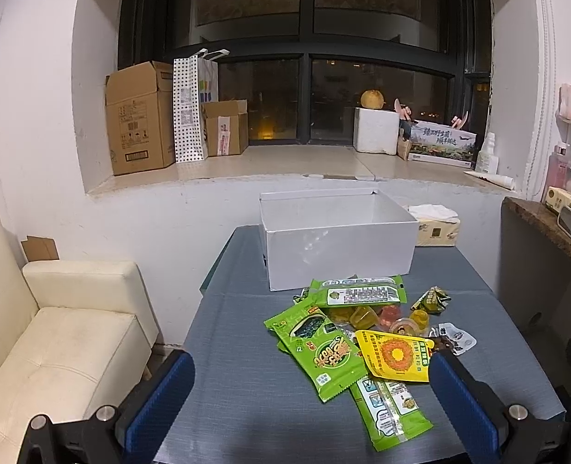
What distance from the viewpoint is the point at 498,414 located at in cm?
5.1

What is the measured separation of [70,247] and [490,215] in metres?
1.468

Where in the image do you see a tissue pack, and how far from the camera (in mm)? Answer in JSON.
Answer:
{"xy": [437, 229], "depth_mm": 604}

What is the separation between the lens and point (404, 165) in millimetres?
886

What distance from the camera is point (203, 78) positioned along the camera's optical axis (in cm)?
91.0

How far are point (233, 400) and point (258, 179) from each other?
0.552m

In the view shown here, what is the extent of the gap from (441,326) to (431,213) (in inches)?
11.94

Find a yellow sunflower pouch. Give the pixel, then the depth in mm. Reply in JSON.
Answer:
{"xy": [394, 356], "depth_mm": 309}

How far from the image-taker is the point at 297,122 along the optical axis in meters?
1.178

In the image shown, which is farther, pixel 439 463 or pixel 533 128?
pixel 533 128

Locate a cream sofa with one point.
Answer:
(42, 342)

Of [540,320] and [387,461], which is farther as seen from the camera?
[540,320]

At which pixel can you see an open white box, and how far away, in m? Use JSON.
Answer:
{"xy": [338, 250], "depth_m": 0.477}

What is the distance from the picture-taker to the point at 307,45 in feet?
3.292

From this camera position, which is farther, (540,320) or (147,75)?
(540,320)

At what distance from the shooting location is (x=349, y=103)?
3.742 feet

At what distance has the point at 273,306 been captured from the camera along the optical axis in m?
0.459

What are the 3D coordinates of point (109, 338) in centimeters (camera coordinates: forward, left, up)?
(70.2, 54.8, -30.0)

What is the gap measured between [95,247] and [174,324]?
1.353 ft

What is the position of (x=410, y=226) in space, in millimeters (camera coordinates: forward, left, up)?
(477, -224, 14)

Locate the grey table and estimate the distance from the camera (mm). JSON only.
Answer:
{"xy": [236, 393], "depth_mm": 307}

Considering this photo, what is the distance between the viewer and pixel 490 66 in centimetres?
80.6
